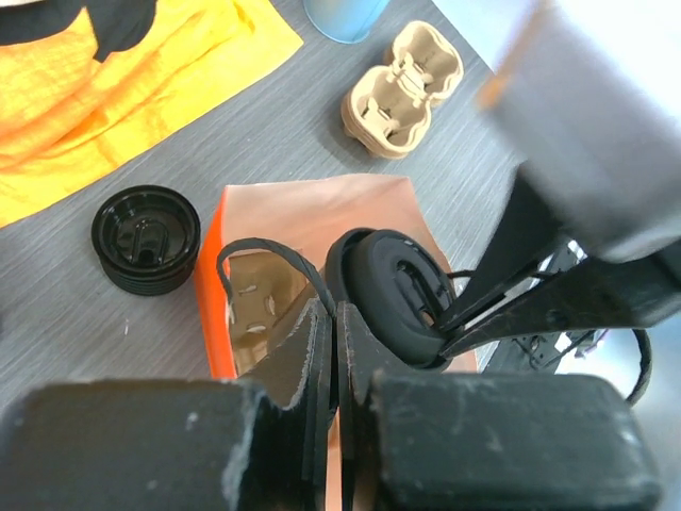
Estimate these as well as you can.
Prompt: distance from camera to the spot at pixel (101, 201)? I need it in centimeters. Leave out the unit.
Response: 42.9

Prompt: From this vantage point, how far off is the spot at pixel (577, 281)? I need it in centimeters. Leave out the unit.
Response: 11.7

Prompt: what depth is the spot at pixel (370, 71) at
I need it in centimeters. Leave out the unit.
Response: 52.1

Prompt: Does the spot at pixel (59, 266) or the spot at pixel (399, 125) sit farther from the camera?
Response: spot at pixel (399, 125)

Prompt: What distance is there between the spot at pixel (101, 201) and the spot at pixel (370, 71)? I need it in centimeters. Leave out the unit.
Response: 34.7

